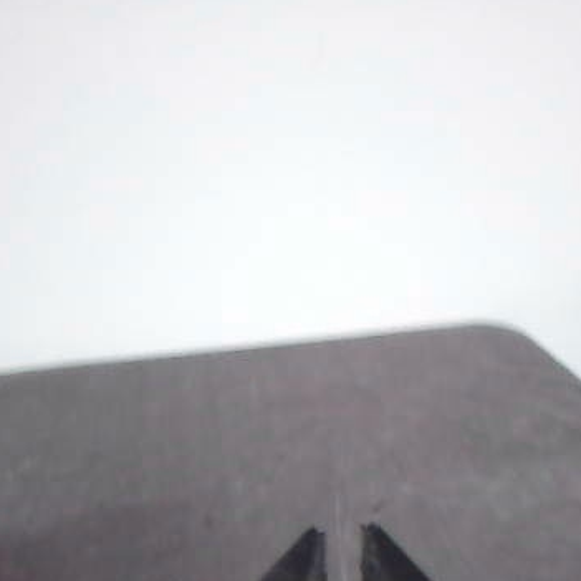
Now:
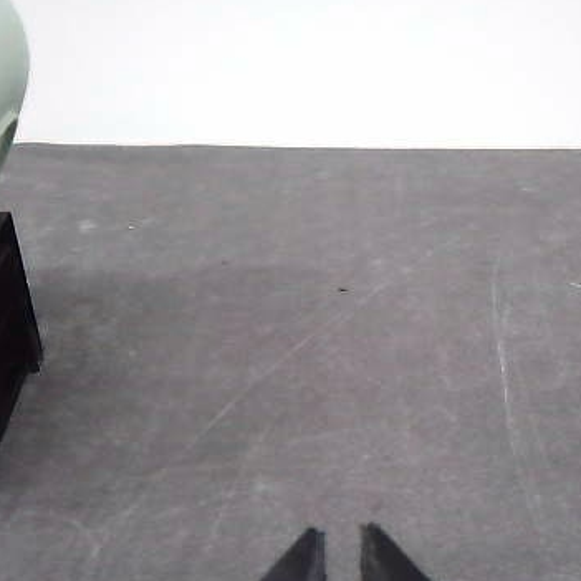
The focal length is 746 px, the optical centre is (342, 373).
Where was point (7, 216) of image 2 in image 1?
out of view
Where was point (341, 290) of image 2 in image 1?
[207, 523]
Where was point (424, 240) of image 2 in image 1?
[277, 454]
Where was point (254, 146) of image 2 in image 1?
[120, 359]
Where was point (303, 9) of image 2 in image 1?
[153, 246]
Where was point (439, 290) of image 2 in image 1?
[291, 510]
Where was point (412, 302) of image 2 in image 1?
[269, 527]
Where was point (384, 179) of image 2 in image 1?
[240, 385]
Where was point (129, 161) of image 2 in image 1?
[2, 393]
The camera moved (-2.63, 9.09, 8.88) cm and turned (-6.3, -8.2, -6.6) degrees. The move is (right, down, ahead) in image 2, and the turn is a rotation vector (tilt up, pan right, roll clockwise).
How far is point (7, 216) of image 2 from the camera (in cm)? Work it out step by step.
Match in image 1: out of view, so can't triangulate
Depth ≈ 33.8 cm
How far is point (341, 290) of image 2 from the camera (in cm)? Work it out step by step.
Match in image 1: (207, 523)
Lens distortion: small
With the camera's turn undone = (207, 523) rotated by (6.3, 8.2, 6.6) degrees = (305, 428)
Shift in y = 428 - 290 = 138 px
Pixels from centre = 428 - 373 = 55 px
Depth = (focal length · move down - pixels from centre · move ahead) / shift = (746 · 9.09 - 55 · 8.88) / 138 = (6781.14 - 488.4) / 138 = 6292.74 / 138 = 45.6 cm
